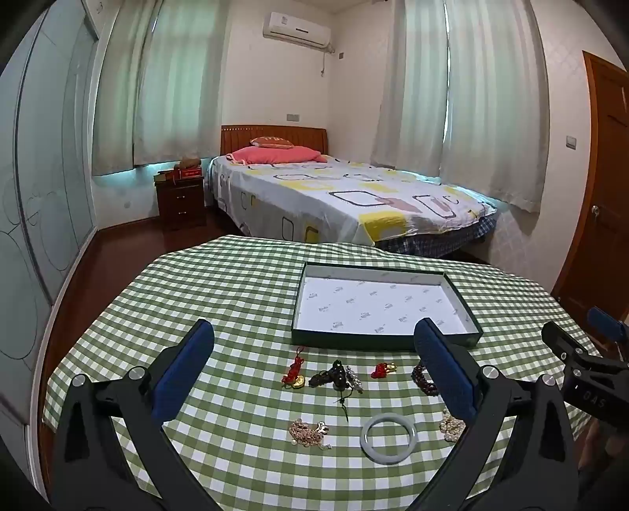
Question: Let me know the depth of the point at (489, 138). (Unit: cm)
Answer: 127.9

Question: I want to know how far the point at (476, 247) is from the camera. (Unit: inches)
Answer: 65.6

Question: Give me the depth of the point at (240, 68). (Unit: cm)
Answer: 196.3

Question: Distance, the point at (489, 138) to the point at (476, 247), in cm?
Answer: 88.0

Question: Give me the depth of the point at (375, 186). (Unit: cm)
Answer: 129.8

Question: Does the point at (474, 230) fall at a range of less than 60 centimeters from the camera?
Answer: no

